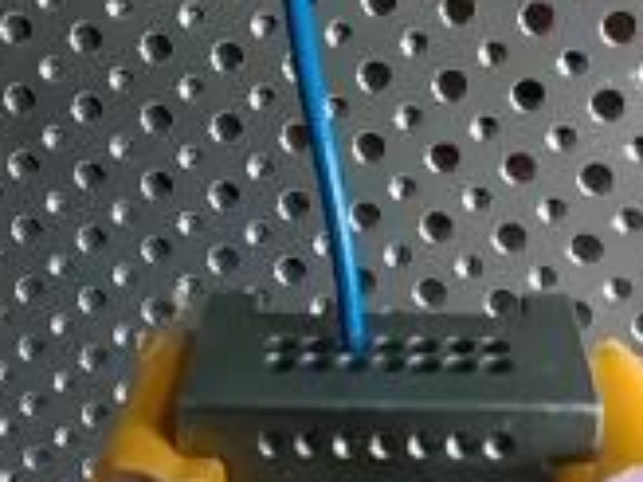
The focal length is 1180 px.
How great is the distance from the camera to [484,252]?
318 millimetres

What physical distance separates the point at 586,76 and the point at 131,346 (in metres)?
0.16

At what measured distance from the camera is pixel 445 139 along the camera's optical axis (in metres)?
0.31

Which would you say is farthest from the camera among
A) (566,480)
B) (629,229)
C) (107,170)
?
(107,170)

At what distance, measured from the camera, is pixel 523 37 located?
0.959 feet

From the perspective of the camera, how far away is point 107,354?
36.2 centimetres

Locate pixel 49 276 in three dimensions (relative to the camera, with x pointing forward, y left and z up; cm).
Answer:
(35.5, 8.1, -1.0)

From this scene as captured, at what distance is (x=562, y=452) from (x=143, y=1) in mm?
229

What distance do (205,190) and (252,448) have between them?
22.1 centimetres

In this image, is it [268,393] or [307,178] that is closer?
[268,393]

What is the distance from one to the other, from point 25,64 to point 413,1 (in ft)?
0.36

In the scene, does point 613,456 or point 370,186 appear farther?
point 370,186

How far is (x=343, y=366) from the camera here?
116 millimetres

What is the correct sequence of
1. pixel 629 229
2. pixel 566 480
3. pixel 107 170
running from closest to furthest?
pixel 566 480
pixel 629 229
pixel 107 170

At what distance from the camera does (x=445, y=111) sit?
0.30 meters

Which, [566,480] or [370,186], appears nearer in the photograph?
[566,480]

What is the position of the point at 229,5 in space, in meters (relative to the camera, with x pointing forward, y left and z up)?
(0.307, 0.024, 0.061)

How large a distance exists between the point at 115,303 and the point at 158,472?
0.24 m

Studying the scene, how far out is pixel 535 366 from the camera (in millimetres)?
114

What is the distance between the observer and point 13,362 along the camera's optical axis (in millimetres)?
371

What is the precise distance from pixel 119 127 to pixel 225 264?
4.9 centimetres

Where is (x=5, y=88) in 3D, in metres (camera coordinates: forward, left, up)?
(0.333, 0.088, 0.043)

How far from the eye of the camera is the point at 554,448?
0.366 feet
